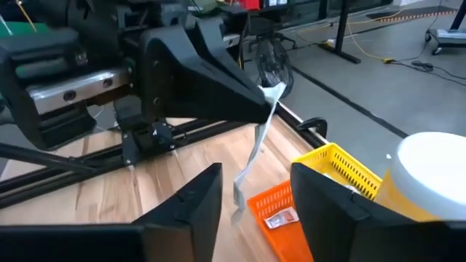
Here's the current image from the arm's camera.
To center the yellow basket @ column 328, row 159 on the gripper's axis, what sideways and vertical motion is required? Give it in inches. You'd move 7.3 inches to the right and 7.2 inches down.
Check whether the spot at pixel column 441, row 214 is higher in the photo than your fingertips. No.
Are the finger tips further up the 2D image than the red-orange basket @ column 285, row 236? Yes.
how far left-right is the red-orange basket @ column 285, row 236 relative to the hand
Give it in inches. 2.9 inches to the right, approximately.
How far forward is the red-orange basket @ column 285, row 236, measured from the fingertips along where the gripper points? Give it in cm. 22.0 centimetres along the approach axis.
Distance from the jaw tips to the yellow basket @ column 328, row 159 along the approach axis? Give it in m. Approx. 0.359 metres.
